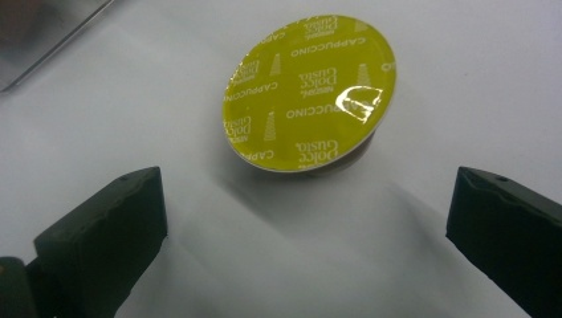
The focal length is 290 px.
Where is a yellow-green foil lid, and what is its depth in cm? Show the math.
Position in the image: (310, 88)
Edge pixels: (226, 135), (391, 53)
Size in pixels = √((391 − 226)² + (135 − 53)²) = 184 px
Actual size ≈ 5.2 cm
Depth = focal length × actual size ÷ size in pixels = 290 × 5.2 ÷ 184 = 8.2 cm
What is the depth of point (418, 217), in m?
0.106
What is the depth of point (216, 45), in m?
0.130
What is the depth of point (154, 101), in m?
0.120
